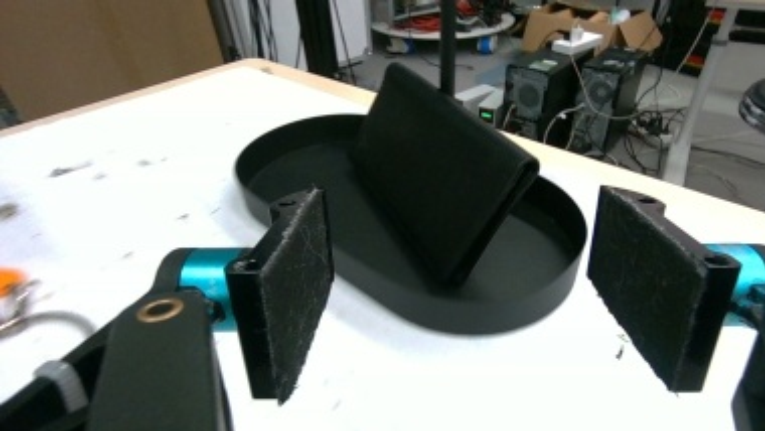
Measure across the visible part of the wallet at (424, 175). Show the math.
Physical size: about 9.8 cm
Edge pixels: (392, 223), (468, 112)
Size in pixels = sqrt((468 - 392)^2 + (223 - 112)^2) = 135 px
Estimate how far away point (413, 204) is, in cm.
30.5
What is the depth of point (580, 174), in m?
0.416
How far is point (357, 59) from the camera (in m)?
2.313
